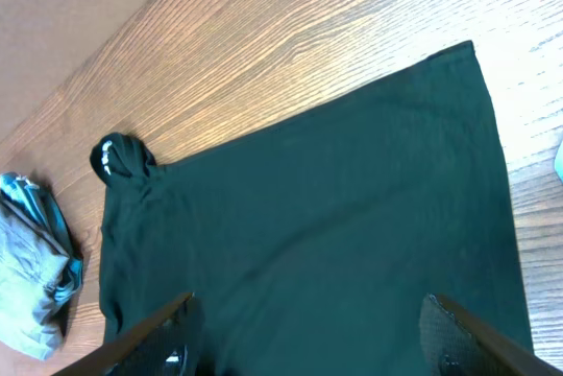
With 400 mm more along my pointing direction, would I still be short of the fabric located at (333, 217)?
No
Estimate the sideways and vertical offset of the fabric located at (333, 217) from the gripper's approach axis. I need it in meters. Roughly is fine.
You'd move 0.02 m to the right and 0.10 m down.
